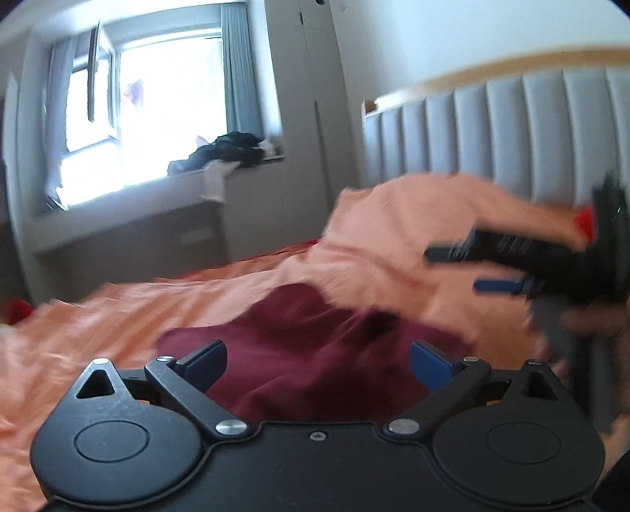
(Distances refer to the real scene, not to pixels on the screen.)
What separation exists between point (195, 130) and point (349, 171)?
131.5cm

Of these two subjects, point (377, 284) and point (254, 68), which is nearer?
point (377, 284)

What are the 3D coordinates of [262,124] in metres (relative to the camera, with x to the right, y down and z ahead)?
(-0.464, -1.169, 2.088)

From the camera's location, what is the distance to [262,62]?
176.4 centimetres

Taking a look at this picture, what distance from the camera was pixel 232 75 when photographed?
1.921 meters

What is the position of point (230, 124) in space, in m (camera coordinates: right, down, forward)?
(-0.727, -1.180, 2.058)

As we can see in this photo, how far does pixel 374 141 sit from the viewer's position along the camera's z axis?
4.717ft

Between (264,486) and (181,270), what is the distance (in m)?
2.401

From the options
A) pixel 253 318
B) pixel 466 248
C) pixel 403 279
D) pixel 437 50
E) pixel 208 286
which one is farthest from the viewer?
pixel 437 50

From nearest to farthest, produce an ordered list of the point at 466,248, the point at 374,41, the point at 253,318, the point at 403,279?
1. the point at 466,248
2. the point at 253,318
3. the point at 403,279
4. the point at 374,41

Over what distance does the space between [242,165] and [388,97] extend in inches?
37.50

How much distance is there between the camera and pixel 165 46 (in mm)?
1747

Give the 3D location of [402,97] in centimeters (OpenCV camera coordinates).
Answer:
(39.1, -85.6, 122.4)

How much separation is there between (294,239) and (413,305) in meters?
1.671

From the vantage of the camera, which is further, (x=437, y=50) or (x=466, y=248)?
(x=437, y=50)

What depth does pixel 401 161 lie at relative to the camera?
130.5cm

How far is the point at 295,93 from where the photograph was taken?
176.6 centimetres

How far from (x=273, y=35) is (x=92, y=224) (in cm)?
175.5

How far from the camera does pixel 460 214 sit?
53.2 centimetres

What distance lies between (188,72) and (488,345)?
278.5cm

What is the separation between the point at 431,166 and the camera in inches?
45.21

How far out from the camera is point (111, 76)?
1571 mm
